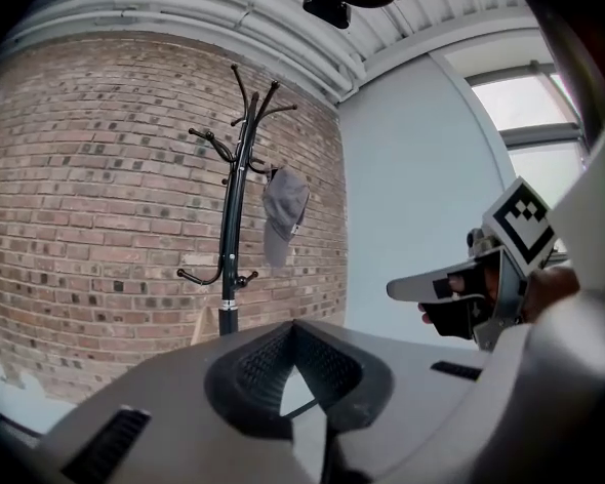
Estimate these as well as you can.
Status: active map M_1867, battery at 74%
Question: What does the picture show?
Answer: It shows a gripper's view of a black coat stand with a grey cap hanging on it, beside a brick wall.

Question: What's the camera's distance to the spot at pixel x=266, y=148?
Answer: 0.807 m.

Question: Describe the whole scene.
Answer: A grey cap hangs on a black coat stand in front of a brick wall, with a pale plain wall and a window to the right. Gripper jaws fill the bottom of the view. On the right, a hand holds another gripper-like device with a black and white square marker on it.

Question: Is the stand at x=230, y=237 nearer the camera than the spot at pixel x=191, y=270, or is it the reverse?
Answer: The stand at x=230, y=237.

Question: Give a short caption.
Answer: Cap on a coat stand

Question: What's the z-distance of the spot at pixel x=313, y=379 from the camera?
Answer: 0.078 m.

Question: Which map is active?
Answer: The active map is M_1867.

